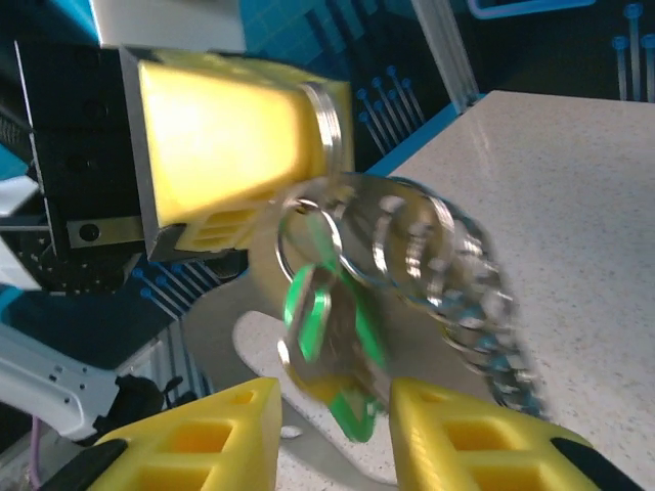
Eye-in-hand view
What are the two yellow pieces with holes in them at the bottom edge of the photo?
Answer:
Gripper fingers
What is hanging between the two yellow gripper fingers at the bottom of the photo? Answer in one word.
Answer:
Keys
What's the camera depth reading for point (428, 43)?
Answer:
0.78 metres.
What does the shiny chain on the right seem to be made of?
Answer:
Metal
